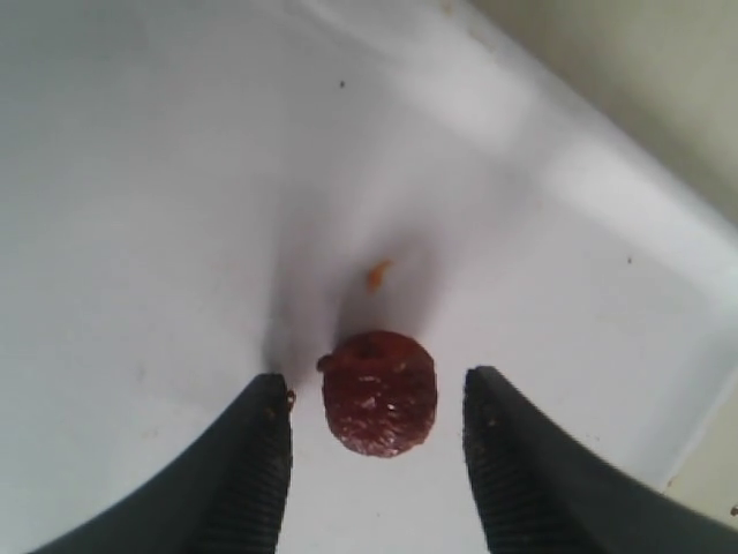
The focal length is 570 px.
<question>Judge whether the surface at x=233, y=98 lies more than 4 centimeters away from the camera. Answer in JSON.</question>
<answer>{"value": true}</answer>
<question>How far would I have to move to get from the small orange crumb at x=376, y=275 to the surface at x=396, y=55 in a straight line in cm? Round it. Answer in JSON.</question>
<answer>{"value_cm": 5}</answer>
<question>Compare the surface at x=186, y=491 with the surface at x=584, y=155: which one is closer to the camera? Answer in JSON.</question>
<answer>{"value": "surface at x=186, y=491"}</answer>
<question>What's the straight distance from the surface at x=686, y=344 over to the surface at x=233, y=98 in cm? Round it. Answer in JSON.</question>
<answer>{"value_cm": 18}</answer>
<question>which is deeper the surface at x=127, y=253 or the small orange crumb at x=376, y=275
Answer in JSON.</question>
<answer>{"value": "small orange crumb at x=376, y=275"}</answer>
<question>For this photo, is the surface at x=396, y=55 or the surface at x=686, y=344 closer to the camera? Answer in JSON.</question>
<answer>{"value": "surface at x=396, y=55"}</answer>
